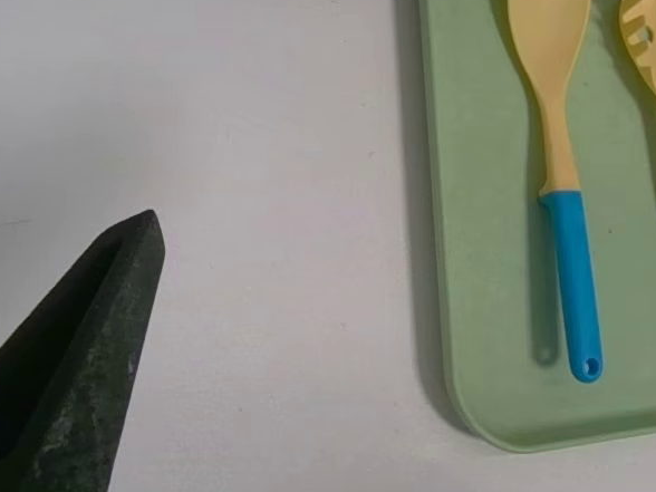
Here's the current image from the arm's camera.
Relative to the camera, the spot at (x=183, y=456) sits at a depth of 9.8 in.
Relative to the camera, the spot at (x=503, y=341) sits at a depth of 11.3 in.
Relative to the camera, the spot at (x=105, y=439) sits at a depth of 3.8 in.
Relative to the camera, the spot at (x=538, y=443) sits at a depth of 11.2 in.
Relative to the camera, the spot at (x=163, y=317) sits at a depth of 9.9 in.
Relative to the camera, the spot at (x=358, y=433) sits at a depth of 10.5 in.
